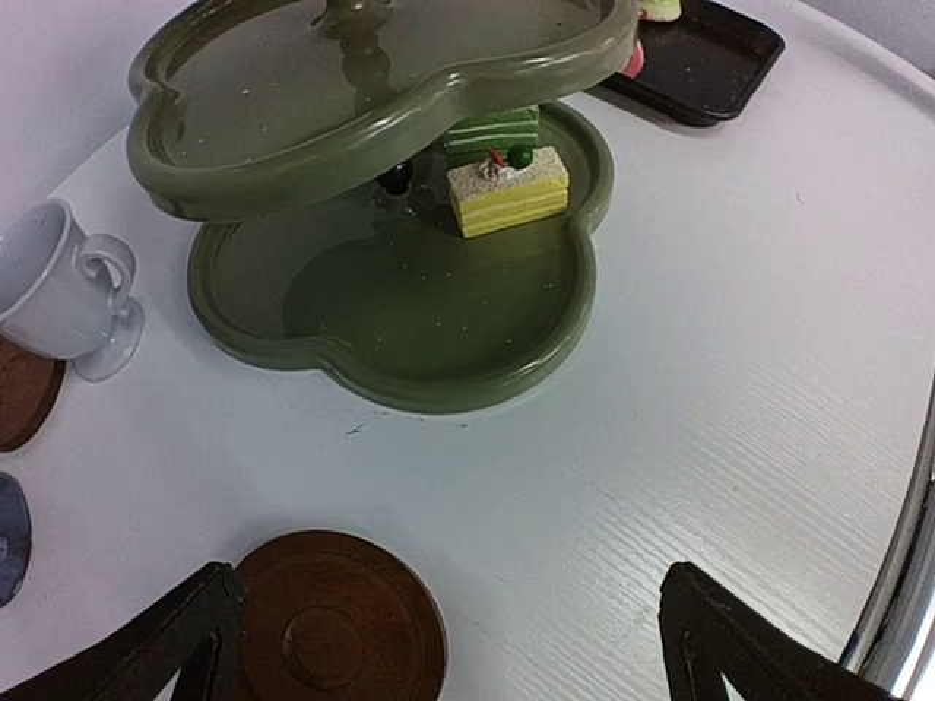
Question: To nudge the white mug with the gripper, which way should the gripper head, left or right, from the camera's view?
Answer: Left

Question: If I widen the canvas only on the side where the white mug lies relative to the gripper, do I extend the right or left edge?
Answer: Left

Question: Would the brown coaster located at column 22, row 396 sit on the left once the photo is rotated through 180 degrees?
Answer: No

